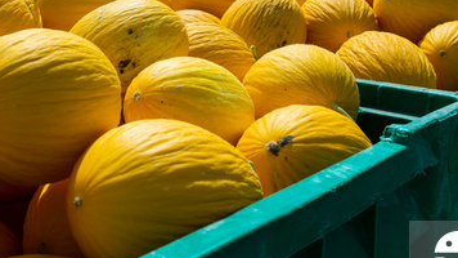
[request] What's the overall length of the yellow melon at (155,188) in centimetres?
[reply] 21.0
[request] What's the actual width across the yellow melon at (155,188) in centimetres?
[reply] 14.0
[request] what depth is the yellow melon at (155,188) at
Answer in centimetres.
[reply] 81.5
